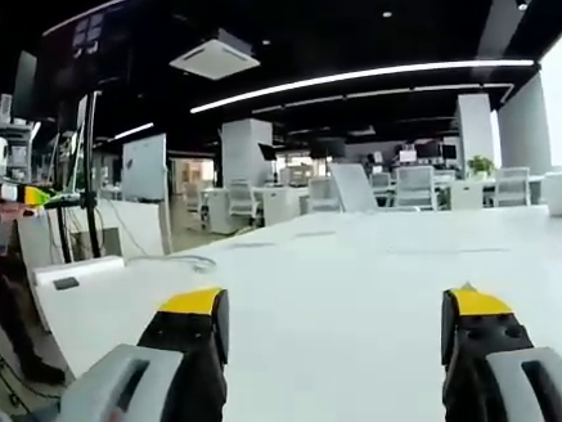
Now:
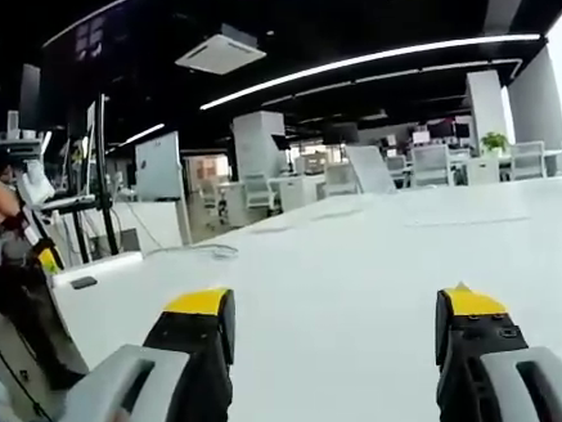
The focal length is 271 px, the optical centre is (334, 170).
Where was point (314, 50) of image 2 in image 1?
[308, 63]
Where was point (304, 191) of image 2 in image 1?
[287, 202]
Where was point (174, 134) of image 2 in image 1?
[162, 136]
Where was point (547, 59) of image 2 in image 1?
[538, 86]
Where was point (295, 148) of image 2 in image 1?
[281, 159]
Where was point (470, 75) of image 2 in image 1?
[460, 97]
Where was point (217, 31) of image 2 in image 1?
[214, 36]
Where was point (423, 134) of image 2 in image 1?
[410, 153]
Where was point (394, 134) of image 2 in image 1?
[381, 151]
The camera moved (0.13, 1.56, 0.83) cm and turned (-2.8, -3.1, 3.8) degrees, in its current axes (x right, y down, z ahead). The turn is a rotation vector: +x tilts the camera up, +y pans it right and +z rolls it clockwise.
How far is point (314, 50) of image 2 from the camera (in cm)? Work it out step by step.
Match in image 1: (308, 63)
Lens distortion: too large to triangulate
Depth by eye ~ 403.6 cm
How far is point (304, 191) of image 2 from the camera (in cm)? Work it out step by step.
Match in image 1: (287, 202)
Lens distortion: small
Corrected for the turn = (287, 202) rotated by (2.8, 3.1, -3.8) degrees = (304, 191)
Parallax in x = 304 - 304 = 0 px, too small to triangulate
Depth by eye ~ 387.9 cm
